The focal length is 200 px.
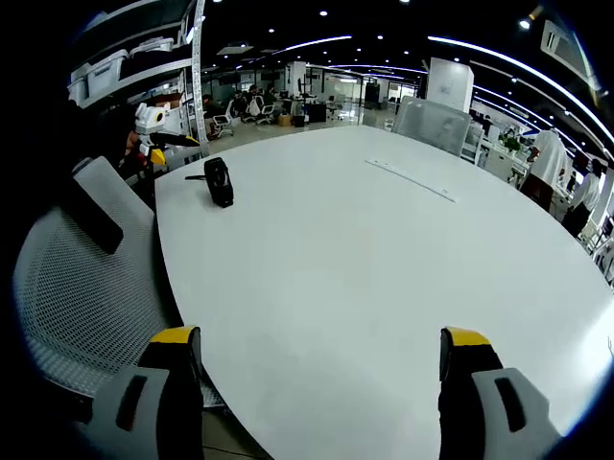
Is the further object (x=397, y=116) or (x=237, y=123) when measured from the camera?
(x=237, y=123)

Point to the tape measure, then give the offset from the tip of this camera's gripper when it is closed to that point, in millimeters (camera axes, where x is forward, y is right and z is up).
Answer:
(220, 180), offset (239, -191, 171)

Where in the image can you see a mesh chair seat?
(77, 287)

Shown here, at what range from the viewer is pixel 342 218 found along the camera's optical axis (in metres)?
0.357

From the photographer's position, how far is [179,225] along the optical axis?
337 mm

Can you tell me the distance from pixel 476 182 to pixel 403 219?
520 millimetres

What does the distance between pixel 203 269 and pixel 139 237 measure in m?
0.176

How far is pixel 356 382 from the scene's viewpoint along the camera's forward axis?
15.7 centimetres

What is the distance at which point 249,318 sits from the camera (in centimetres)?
20.9

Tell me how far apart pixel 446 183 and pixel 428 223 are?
281mm

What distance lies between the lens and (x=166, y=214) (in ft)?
1.205

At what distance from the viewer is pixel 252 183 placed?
0.460 m

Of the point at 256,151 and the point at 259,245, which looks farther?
the point at 256,151

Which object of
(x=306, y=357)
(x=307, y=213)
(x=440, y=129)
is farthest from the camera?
(x=440, y=129)

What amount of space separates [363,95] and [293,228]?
643.8 cm

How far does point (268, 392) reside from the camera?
0.147 m

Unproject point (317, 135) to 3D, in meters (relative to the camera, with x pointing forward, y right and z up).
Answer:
(0.846, 0.012, 0.454)

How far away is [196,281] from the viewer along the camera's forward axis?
0.798 ft

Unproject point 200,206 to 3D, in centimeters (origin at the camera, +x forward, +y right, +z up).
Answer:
(38.6, -24.4, 6.2)
